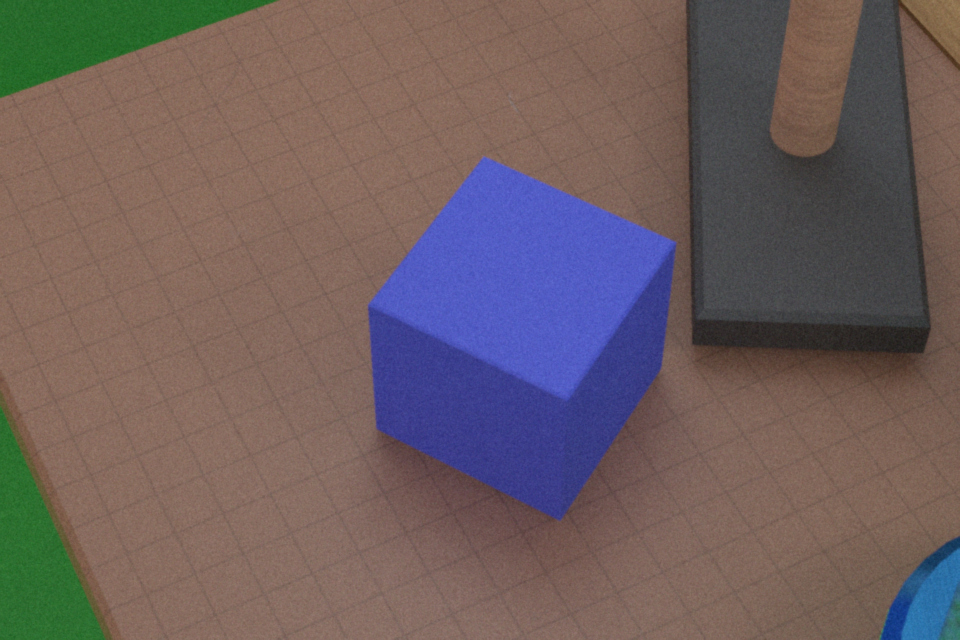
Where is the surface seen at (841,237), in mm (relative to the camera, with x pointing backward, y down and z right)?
(-547, -21, 92)

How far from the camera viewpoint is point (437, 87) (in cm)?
60.1

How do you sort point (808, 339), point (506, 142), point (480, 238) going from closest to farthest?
point (480, 238) → point (808, 339) → point (506, 142)

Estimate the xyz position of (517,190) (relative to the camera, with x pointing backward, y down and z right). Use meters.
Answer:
(-0.510, -0.031, 0.009)

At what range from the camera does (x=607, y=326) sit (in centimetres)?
48.6

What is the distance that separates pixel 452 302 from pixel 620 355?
0.138ft

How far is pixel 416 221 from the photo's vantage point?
0.572m

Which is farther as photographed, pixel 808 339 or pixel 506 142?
pixel 506 142

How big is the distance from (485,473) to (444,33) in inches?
6.02

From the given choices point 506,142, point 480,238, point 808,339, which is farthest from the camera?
point 506,142

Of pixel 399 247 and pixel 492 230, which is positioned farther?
pixel 399 247

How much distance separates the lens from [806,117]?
0.551 m

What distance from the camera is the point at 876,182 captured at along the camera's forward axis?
0.558 m

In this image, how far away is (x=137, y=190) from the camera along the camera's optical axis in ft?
1.897

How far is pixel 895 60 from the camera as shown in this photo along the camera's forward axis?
58.4 centimetres

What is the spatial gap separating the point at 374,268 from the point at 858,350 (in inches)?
5.00

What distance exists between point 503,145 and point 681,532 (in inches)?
5.13

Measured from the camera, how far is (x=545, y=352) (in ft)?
1.580

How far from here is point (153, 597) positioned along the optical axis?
504 millimetres

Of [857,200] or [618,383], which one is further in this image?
[857,200]

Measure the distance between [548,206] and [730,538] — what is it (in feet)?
0.298

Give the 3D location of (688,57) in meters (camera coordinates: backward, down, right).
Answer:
(-0.596, -0.073, 0.058)

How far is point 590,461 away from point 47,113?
0.190 meters
